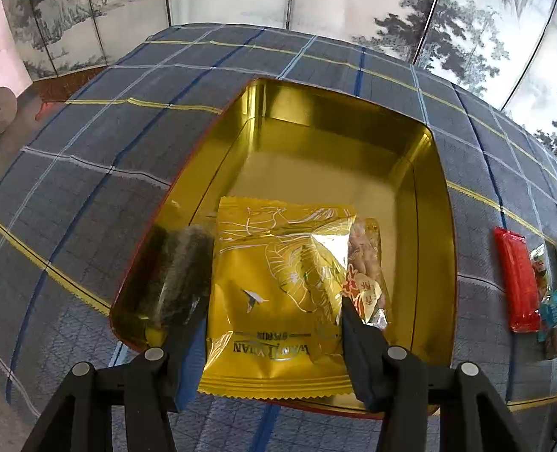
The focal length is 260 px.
<question>Give me the difference in range between point (474, 304) and point (310, 211), the first being farther.</question>
<answer>About 3.7 centimetres.</answer>
<question>what depth is point (296, 442) at</question>
<answer>About 11.7 centimetres.</answer>
<question>Which lies at the greater depth: point (69, 204) or point (255, 74)?</question>
<answer>Point (255, 74).</answer>
<question>From point (474, 304), how far is point (255, 74)?</question>
<answer>About 36.6 centimetres.</answer>
<question>distance camera point (364, 74)</question>
<answer>About 35.1 centimetres.</answer>
<question>What's the distance to point (279, 149) from the camera position?</question>
<answer>About 23.7 centimetres.</answer>
<question>how far is point (279, 149) from point (364, 74) in real life</question>
<answer>About 24.6 centimetres.</answer>
